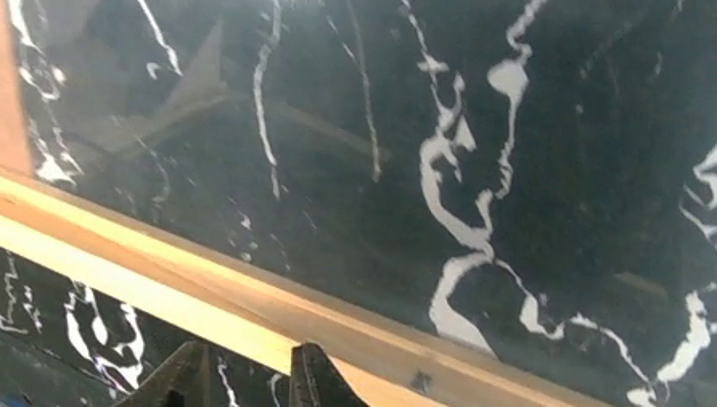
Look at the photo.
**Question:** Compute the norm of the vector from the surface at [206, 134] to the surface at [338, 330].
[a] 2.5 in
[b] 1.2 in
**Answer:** [a]

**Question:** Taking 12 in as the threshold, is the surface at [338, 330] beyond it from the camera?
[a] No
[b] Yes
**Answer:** [a]

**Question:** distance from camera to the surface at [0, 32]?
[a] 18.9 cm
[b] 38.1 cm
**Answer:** [a]

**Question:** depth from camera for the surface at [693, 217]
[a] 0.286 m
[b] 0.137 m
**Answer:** [b]

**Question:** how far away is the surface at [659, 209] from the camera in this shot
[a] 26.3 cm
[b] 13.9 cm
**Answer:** [b]

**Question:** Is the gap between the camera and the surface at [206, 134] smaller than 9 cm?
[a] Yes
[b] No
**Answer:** [b]

